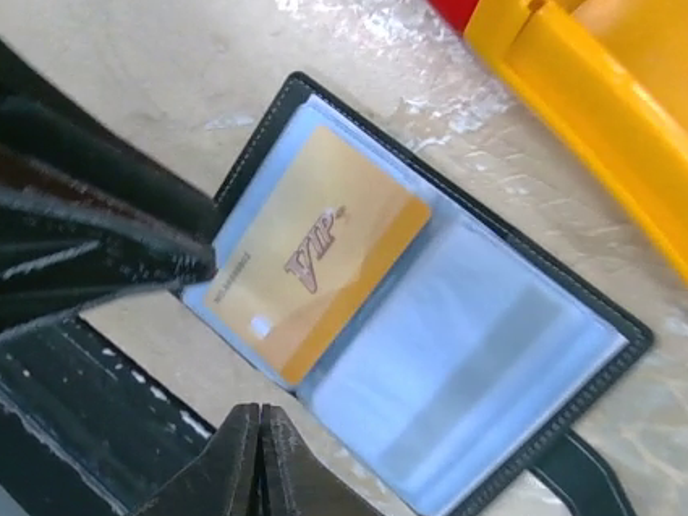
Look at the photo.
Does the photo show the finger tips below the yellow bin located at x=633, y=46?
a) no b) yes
b
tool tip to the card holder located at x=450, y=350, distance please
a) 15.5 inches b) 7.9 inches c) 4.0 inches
c
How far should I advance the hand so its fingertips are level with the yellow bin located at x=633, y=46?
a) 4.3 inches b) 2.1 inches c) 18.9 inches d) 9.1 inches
a
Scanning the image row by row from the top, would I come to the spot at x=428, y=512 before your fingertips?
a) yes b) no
b
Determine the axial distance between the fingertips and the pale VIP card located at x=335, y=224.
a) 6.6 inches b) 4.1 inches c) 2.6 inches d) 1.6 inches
b
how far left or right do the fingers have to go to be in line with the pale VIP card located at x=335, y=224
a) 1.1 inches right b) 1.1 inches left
a
